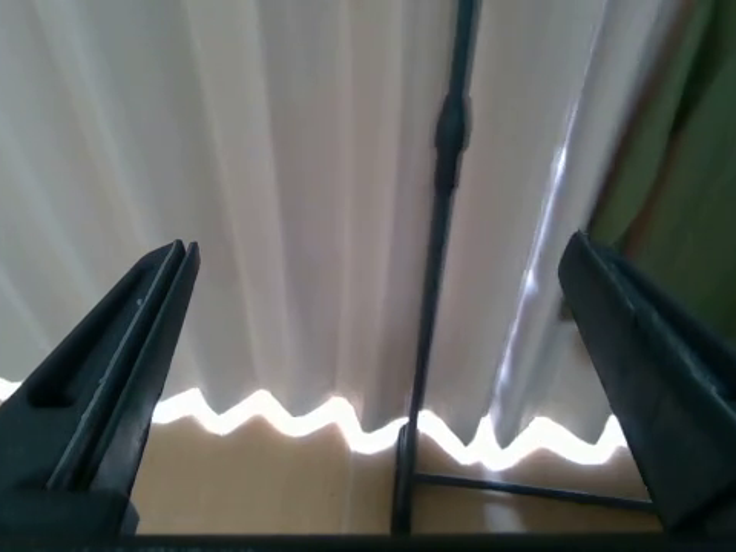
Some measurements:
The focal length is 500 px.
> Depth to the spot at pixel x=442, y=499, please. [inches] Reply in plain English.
The z-distance from the camera to the spot at pixel x=442, y=499 is 41.8 inches.
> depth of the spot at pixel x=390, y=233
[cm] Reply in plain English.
The depth of the spot at pixel x=390, y=233 is 79.0 centimetres.
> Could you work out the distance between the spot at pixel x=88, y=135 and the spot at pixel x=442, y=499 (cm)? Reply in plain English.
The Euclidean distance from the spot at pixel x=88, y=135 to the spot at pixel x=442, y=499 measures 95.4 centimetres.
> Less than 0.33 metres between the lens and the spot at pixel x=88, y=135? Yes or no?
No
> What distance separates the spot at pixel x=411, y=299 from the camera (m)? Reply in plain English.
The camera sees the spot at pixel x=411, y=299 at a depth of 0.891 metres.
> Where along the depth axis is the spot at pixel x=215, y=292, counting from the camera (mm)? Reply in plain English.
The distance between the lens and the spot at pixel x=215, y=292 is 941 millimetres.
